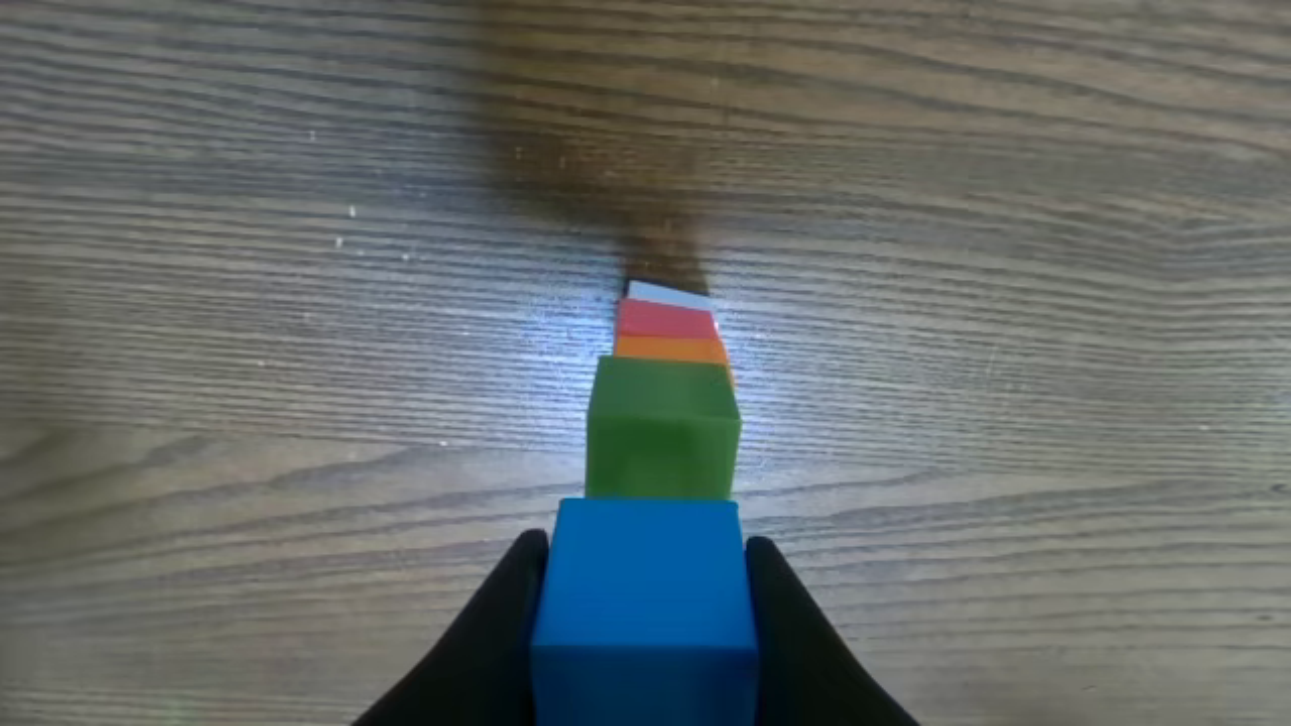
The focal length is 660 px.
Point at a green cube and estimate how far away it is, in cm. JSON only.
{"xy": [660, 412], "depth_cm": 11.2}
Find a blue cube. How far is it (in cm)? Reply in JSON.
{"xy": [642, 648], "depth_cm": 7.2}
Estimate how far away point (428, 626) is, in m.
0.258
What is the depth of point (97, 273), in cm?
20.8
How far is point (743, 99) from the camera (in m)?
0.189
